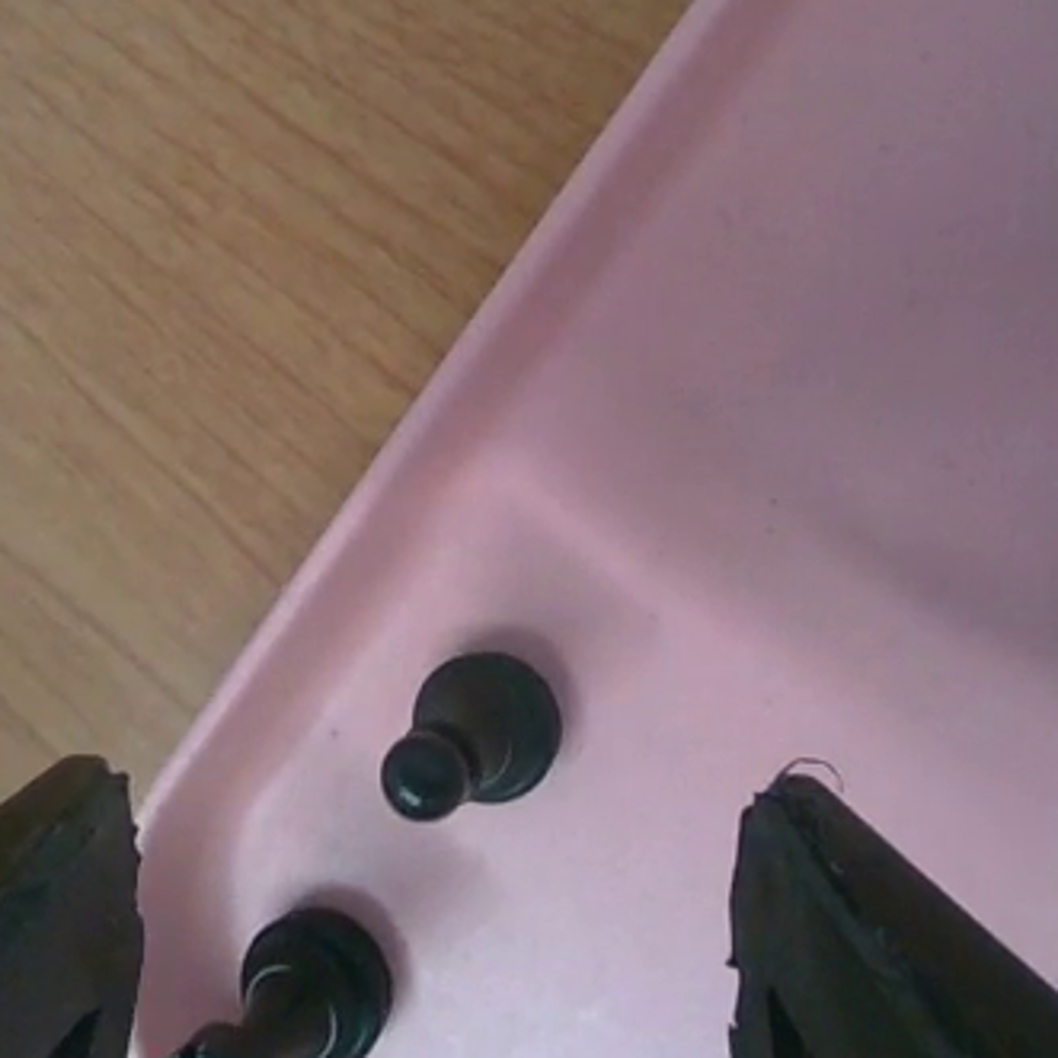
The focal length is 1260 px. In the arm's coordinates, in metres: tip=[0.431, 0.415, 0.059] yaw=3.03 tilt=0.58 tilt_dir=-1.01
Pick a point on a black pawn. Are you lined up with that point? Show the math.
Black pawn: at (484, 717)
Going straight down, the gripper lands at: (587, 718)
Offset right in the picture ≈ -0.008 m
Offset up in the picture ≈ 0.001 m
Picture right, in the arm's axes = (cos(yaw), sin(yaw)) = (cos(3.03), sin(3.03)) = (-0.994, 0.111)
Picture up, in the arm's axes = (-sin(yaw), cos(yaw)) = (-0.111, -0.994)
Move = offset right × picture right + offset up × picture up = -0.008 × (-0.994, 0.111) + 0.001 × (-0.111, -0.994) = (0.008, -0.002) m
Target = tip + move = (0.431, 0.415) + (0.008, -0.002) = (0.439, 0.413) m
Distance to move = √(0.008² + (-0.002)²) = 0.008 m
Lined up (within 0.02 m)? 0.008 < 0.02, so yes
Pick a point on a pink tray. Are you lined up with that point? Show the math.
Pink tray: at (947, 413)
Going straight down, the gripper lands at: (587, 718)
Offset right in the picture ≈ 0.035 m
Offset up in the picture ≈ 0.032 m
Picture right, in the arm's axes = (cos(yaw), sin(yaw)) = (cos(3.03), sin(3.03)) = (-0.994, 0.111)
Picture up, in the arm's axes = (-sin(yaw), cos(yaw)) = (-0.111, -0.994)
Move = offset right × picture right + offset up × picture up = 0.035 × (-0.994, 0.111) + 0.032 × (-0.111, -0.994) = (-0.038, -0.028) m
Target = tip + move = (0.431, 0.415) + (-0.038, -0.028) = (0.393, 0.387) m
Distance to move = √((-0.038)² + (-0.028)²) = 0.047 m
Lined up (within 0.02 m)? 0.047 ≥ 0.02, so no
